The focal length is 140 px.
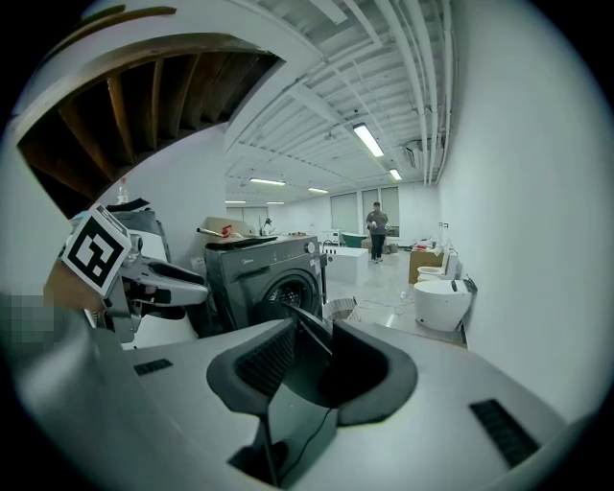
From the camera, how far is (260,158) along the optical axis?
3.953 m

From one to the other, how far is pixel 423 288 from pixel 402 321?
60.4cm

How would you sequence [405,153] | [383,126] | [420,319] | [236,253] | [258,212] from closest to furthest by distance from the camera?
[236,253]
[420,319]
[383,126]
[405,153]
[258,212]

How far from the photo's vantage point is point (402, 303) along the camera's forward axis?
7.430 feet

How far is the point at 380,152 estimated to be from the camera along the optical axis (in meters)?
2.995

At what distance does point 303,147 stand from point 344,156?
4.667 feet

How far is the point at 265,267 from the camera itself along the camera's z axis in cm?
68.1

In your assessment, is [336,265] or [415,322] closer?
[415,322]

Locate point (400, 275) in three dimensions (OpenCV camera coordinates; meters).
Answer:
(2.471, 0.792, 3.413)

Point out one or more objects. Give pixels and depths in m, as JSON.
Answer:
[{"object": "machine", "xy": [269, 272], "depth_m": 0.697}]

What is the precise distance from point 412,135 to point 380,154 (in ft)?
3.134

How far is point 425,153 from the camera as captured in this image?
2.755m

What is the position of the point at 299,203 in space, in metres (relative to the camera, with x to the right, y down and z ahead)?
(-0.333, -1.887, 6.327)

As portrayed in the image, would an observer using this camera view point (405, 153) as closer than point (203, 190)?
No

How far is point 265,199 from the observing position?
6112 mm

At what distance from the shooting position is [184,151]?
5.391 feet

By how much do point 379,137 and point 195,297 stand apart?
429.1cm

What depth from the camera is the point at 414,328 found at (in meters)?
1.623
